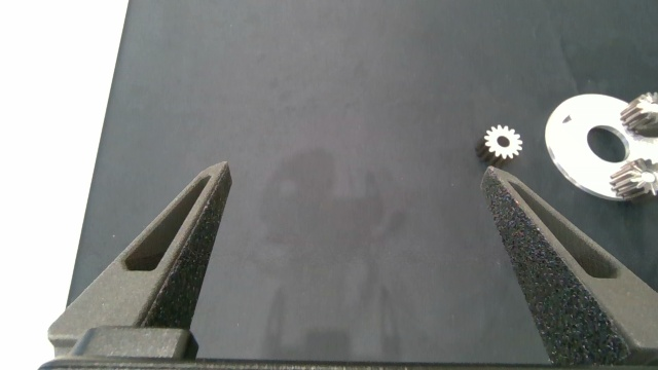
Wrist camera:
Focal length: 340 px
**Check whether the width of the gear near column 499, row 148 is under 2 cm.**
no

